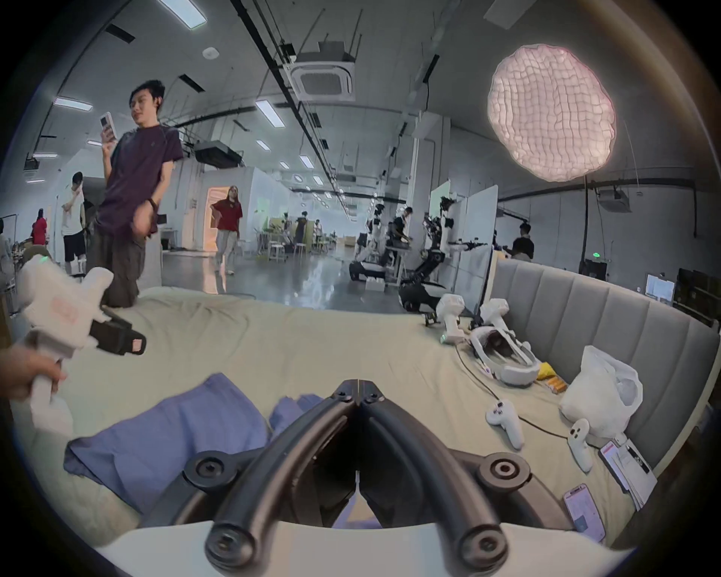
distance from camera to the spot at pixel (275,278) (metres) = 3.58
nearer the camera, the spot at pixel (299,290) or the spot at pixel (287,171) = spot at pixel (299,290)
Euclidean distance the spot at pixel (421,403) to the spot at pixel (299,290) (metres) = 2.78
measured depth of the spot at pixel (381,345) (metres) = 0.70
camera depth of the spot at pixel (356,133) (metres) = 5.79
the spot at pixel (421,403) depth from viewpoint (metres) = 0.43
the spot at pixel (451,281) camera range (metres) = 3.51
